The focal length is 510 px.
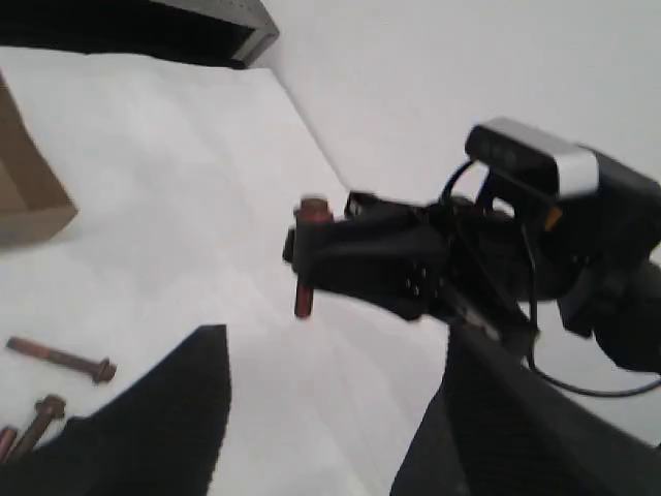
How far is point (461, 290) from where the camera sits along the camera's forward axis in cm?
25.7

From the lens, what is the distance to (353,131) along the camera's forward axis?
0.829 meters

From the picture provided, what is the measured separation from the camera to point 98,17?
575mm

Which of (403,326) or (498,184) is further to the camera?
(403,326)

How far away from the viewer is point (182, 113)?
0.620 metres

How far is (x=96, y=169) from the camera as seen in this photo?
477 millimetres

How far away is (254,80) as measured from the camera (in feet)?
2.641

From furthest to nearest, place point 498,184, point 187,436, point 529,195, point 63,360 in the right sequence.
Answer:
point 63,360 > point 498,184 > point 529,195 > point 187,436

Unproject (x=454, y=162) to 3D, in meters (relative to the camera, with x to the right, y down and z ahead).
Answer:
(0.184, -0.094, 0.761)

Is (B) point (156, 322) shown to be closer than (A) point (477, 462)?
No

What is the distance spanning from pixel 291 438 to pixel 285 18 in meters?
0.648

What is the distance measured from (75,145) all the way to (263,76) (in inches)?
16.47

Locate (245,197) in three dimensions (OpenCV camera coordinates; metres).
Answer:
(-0.106, -0.035, 0.631)

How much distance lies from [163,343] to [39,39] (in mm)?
336

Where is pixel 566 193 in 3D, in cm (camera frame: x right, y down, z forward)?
(10.7, -1.5, 23.3)

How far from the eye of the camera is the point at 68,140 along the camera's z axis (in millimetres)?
470

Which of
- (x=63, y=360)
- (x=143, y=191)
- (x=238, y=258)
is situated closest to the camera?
(x=63, y=360)

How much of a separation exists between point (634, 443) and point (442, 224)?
0.211 meters

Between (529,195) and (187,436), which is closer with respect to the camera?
(187,436)

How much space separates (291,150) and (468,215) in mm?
538

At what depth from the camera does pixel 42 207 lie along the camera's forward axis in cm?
39.0

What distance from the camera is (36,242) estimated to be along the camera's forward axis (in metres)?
0.398

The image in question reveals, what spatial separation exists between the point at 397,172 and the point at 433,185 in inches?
2.45
